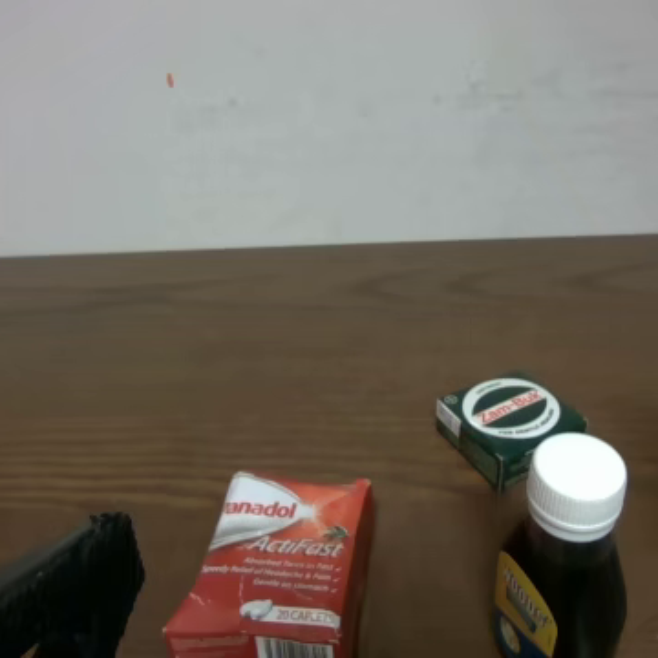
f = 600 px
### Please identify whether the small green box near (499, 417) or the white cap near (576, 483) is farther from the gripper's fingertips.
The small green box

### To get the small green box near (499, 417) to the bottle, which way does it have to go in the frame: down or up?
Down

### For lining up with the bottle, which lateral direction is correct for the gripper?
Right

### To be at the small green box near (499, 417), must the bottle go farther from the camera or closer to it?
Farther

